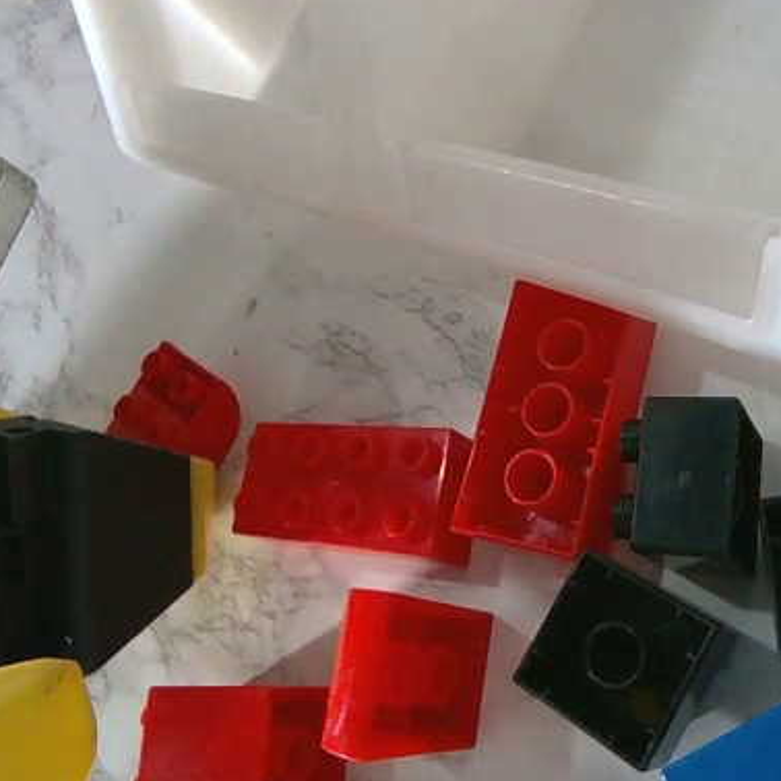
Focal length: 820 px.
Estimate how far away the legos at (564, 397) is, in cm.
18.9
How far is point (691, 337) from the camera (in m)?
0.200
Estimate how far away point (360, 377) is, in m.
0.241
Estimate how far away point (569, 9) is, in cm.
23.7
